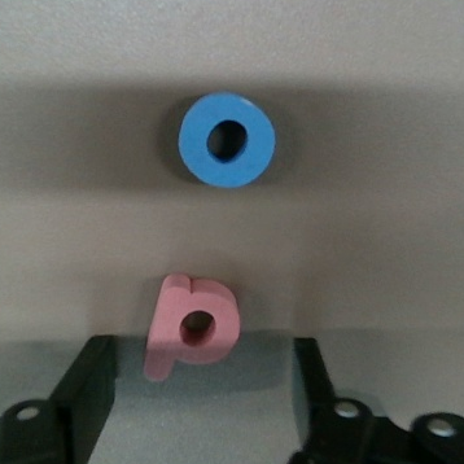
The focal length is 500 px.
For alignment with the salmon letter at (192, 324), what lateral step should the arm take (millimeters)? Count right as positive.
Answer: -2
Using the camera on my hand, how far up or down is the salmon letter at (192, 324) from where I point (millimeters)? Use signs: + is down.
Answer: -16
how far away is the salmon letter at (192, 324) from the camera in this shot
Measure in millimeters.
Answer: 155
